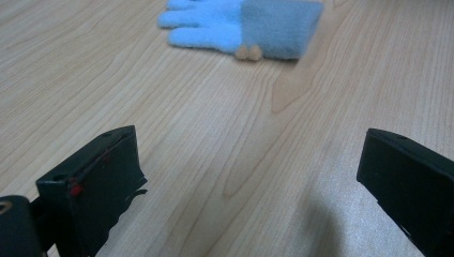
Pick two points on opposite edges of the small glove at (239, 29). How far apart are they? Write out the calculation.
Actual size ≈ 10.8 cm
Edges: (172, 29), (314, 29)
Size in the image = 314 − 172 = 142 px
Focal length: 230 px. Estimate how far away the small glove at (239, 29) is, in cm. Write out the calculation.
Depth = focal length × actual size / size in the image = 230 × 10.8 / 142 = 17.5 cm
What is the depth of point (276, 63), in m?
0.17
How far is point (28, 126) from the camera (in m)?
0.15
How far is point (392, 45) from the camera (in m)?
0.17
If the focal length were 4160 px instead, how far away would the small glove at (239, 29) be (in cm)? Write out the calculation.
Depth = focal length × actual size / size in the image = 4160 × 10.8 / 142 = 316.4 cm
